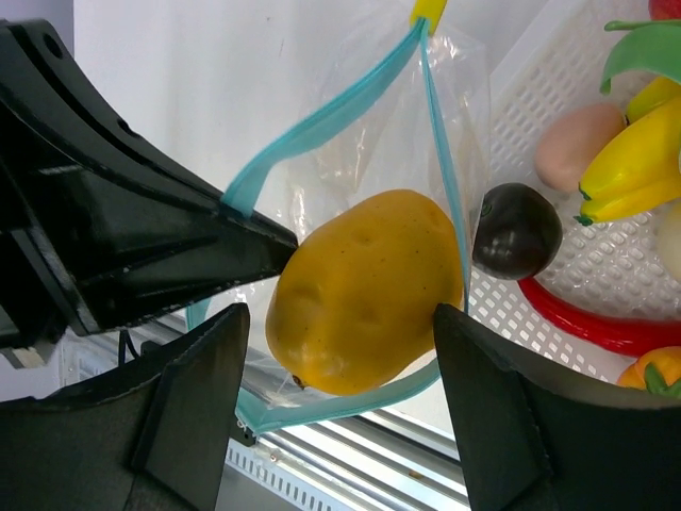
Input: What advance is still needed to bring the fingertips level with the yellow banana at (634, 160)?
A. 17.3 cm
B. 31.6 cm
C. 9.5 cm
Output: C
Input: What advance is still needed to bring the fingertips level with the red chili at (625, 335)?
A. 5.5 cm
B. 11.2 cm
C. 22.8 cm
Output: A
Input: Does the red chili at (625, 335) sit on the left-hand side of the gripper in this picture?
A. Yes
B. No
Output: B
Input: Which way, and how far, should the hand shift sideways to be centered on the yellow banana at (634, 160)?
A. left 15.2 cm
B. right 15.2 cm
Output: B
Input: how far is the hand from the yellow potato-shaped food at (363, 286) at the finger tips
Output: 1.6 cm
